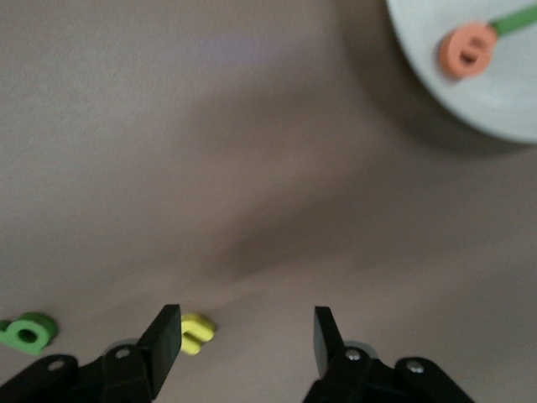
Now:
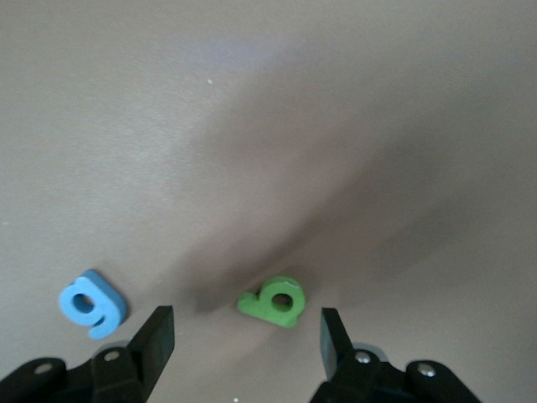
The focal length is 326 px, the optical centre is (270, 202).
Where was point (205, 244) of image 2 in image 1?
out of view
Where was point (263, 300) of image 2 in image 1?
[10, 334]
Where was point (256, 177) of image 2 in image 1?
[13, 237]
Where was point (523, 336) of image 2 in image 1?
[236, 386]
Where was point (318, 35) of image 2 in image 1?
[73, 137]
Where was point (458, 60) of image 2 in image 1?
[195, 182]
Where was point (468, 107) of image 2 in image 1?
[201, 219]
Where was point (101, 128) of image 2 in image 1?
out of view
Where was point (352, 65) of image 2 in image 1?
[103, 167]
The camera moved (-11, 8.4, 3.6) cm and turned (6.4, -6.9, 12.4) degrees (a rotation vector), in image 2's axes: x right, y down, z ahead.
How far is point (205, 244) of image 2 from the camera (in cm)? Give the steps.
Same point in image 1: out of view, so can't triangulate
Estimated depth ≈ 16.8 cm
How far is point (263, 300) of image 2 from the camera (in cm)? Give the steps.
Same point in image 1: (10, 334)
Lens distortion: small
Without the rotation = (10, 334) rotated by (-6.4, 6.9, -12.4) degrees = (92, 415)
Shift in x = 92 − 263 = -171 px
Pixels from centre = 92 − 270 = -178 px
Depth = (focal length × move right − pixels from centre × move ahead) ÷ shift = (326 × (-11) − (-178) × 3.6) ÷ (-171) = (-3586 − (-640.8)) ÷ (-171) = -2945.2 ÷ (-171) = 17.2 cm
